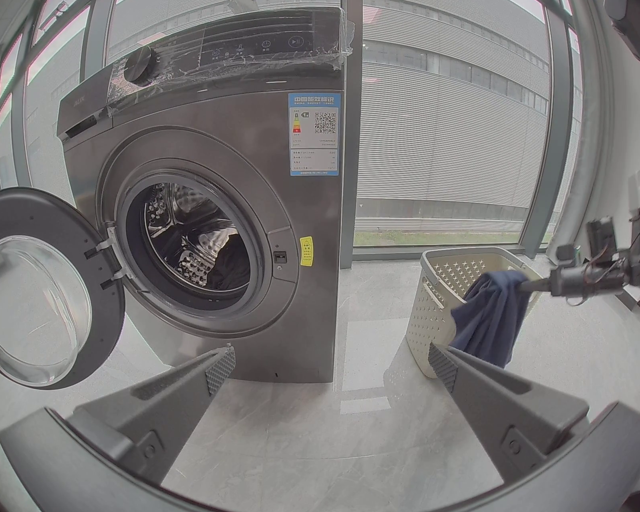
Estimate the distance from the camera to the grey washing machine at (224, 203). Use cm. 30.0 centimetres.
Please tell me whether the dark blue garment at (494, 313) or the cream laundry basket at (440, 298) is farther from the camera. The cream laundry basket.
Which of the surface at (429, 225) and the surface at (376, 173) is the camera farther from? The surface at (429, 225).
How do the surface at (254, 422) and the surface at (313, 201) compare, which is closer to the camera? The surface at (313, 201).
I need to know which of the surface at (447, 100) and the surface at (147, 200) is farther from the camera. The surface at (447, 100).
